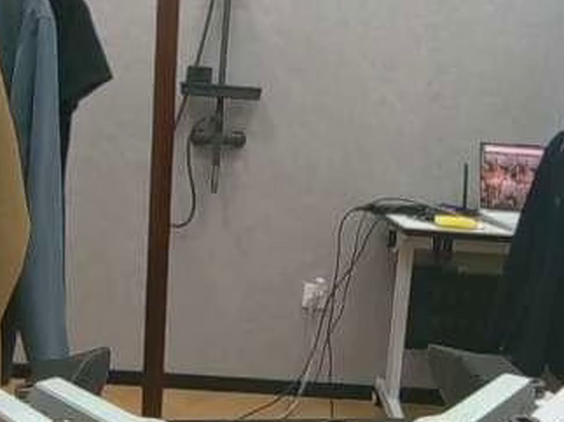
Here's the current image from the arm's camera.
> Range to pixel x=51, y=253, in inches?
Roughly 41.4 in
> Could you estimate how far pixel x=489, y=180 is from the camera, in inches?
Roughly 88.3 in
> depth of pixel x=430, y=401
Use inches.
Roughly 95.9 in
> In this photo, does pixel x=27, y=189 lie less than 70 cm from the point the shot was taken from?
No
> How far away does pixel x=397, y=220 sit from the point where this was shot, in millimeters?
Roughly 2063 mm
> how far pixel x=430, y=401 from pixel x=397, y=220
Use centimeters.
Roughly 76.0 cm
